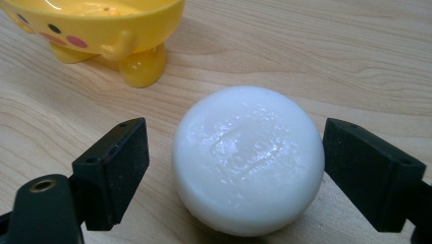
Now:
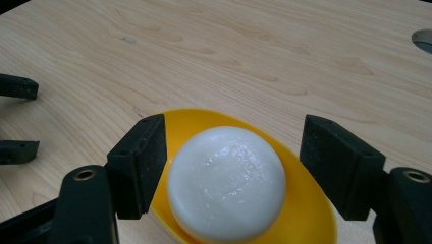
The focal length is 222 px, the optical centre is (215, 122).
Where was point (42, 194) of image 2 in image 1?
out of view
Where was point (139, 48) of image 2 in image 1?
out of view
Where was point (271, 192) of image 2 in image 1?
moved
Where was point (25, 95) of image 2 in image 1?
moved
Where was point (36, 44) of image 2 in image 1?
out of view
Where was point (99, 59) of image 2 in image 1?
out of view
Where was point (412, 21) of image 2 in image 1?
out of view
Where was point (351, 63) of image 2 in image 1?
out of view
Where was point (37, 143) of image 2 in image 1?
moved
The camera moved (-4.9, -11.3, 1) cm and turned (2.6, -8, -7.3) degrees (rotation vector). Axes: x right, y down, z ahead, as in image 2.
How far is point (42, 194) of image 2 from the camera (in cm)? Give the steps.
Match in image 1: out of view, so can't triangulate
Estimated depth: about 18.0 cm
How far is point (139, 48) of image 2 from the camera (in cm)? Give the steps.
Match in image 1: out of view, so can't triangulate
Estimated depth: about 27.7 cm
